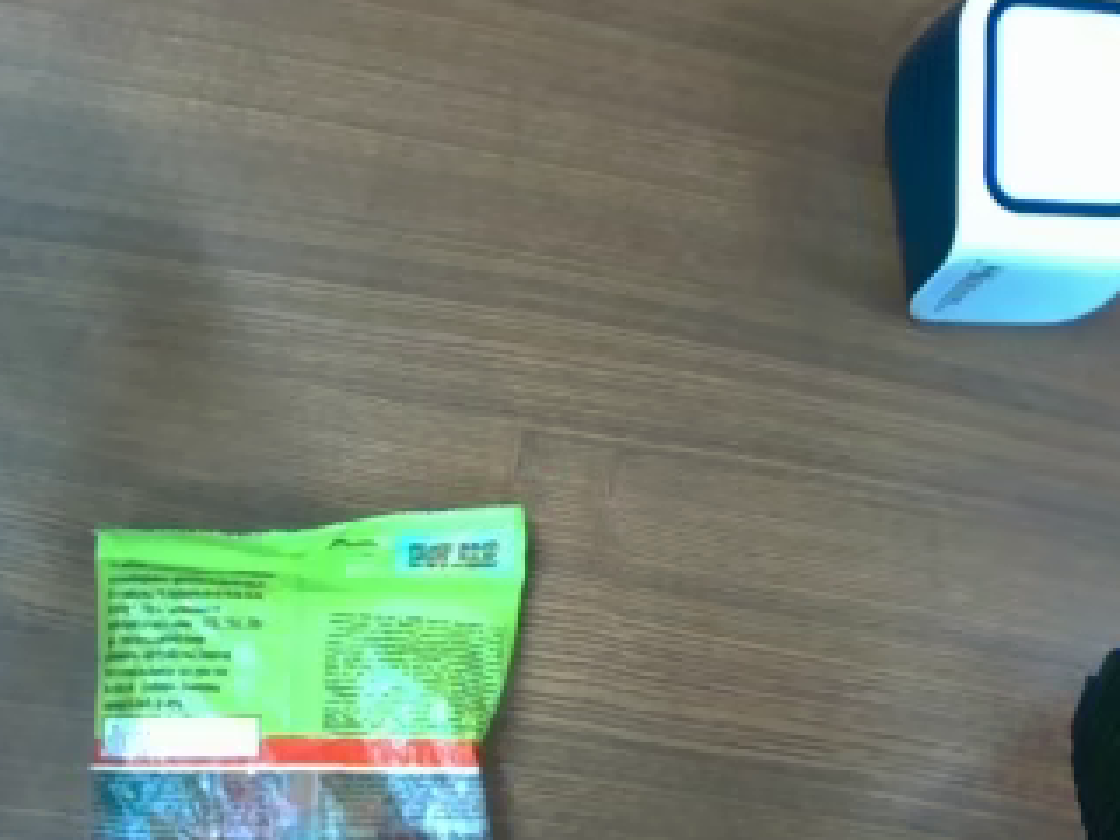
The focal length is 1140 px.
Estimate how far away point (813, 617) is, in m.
0.424
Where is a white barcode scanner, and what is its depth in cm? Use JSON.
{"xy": [1023, 96], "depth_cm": 42.8}
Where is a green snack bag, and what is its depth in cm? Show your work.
Location: (309, 645)
Opposite edges: (96, 724), (484, 724)
Apparent size = 484 - 96 = 388 px
Real size: about 12.0 cm
Distance = focal length * real size / apparent size = 1140 * 12.0 / 388 = 35.3 cm
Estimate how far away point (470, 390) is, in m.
0.430
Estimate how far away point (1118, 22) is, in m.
0.436
